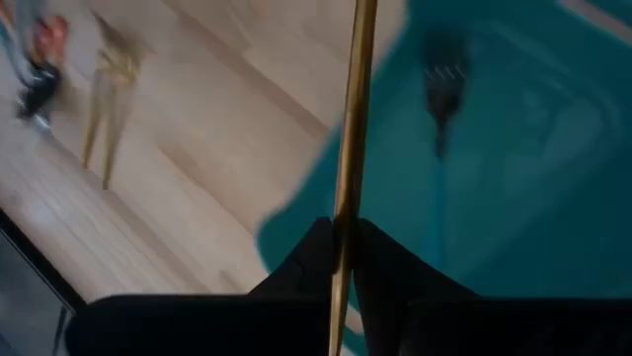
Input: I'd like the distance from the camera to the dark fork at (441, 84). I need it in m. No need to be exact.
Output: 0.20 m.
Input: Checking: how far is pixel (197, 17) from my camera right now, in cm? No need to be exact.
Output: 27 cm.
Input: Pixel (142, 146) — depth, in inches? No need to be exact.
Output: 14 in.
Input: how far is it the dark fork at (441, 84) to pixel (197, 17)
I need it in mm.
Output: 208 mm.
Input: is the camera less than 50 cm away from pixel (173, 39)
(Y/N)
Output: Y.
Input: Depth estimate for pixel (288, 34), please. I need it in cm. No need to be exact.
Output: 24 cm.
